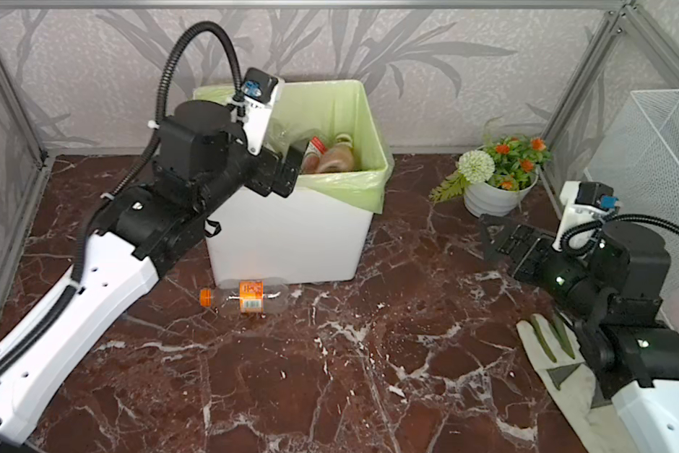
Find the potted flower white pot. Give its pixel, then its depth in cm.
(479, 175), 100.2 cm
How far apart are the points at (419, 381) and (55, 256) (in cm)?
72.4
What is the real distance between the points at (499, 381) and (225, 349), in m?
0.470
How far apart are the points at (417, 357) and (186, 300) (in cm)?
42.8
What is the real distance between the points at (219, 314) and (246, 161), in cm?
44.3
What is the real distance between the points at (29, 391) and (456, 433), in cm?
68.1
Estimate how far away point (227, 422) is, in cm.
85.4
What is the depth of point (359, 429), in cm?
84.5
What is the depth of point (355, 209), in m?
0.819
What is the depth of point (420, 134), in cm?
126.2
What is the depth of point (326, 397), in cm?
88.3
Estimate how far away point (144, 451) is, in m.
0.824
